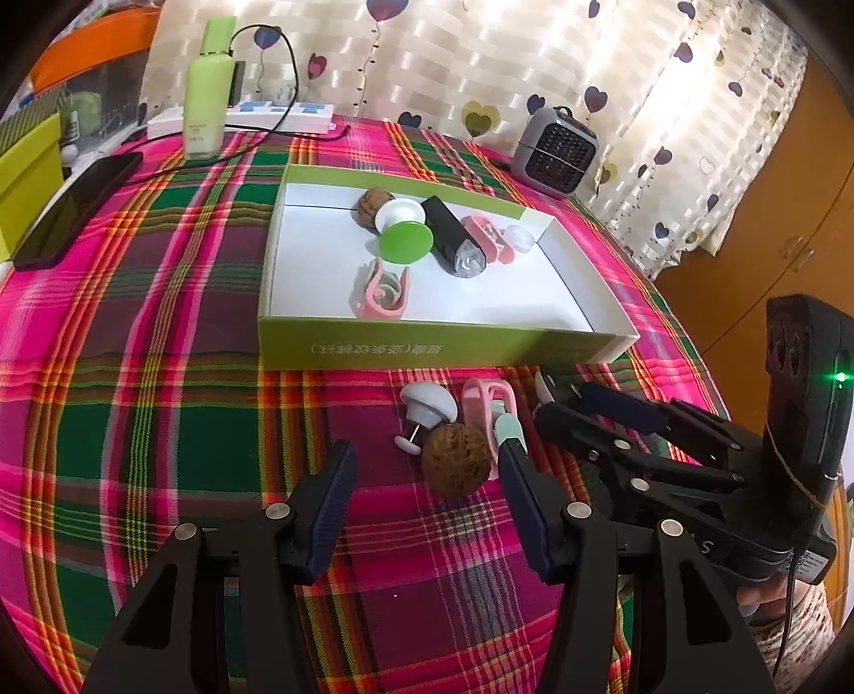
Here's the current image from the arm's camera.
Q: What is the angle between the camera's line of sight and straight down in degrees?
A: 42
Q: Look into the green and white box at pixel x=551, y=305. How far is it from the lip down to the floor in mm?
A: 35
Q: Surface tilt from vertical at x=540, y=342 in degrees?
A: 1
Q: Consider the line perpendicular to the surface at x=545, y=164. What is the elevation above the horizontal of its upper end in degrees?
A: 4
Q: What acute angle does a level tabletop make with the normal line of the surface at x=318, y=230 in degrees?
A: 88
